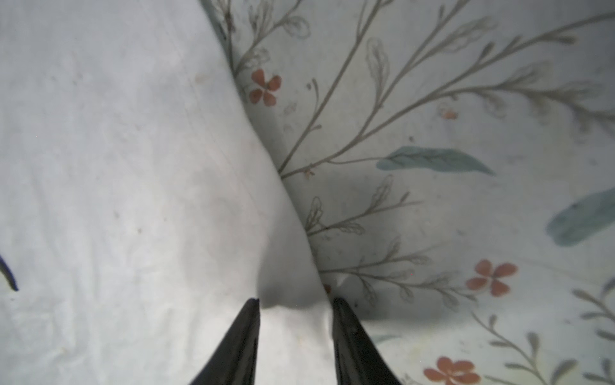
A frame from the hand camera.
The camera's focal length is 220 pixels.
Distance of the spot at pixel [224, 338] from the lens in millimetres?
70 millimeters
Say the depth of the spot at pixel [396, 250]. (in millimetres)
82 millimeters
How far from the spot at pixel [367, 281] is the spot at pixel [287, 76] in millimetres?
80 millimeters
